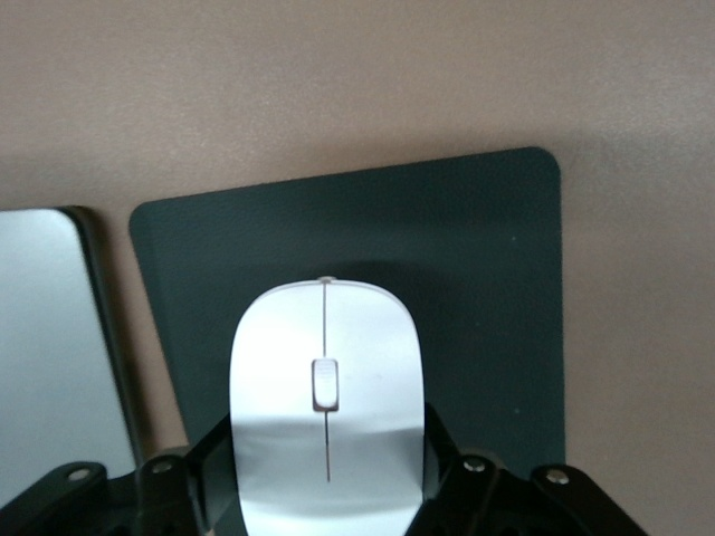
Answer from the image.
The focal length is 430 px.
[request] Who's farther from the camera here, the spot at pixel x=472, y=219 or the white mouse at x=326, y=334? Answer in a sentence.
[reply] The spot at pixel x=472, y=219 is farther.
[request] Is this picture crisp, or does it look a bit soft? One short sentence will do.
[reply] The picture looks a bit soft and grainy.
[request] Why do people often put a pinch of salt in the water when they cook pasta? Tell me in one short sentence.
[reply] Salt seasons the pasta from within as it cooks.
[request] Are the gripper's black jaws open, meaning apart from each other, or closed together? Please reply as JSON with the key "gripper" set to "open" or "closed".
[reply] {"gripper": "open"}
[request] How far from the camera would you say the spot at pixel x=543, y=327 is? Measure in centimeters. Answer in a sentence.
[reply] I'd say 17.3 centimeters.
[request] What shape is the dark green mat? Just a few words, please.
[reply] Rectangular with rounded corners
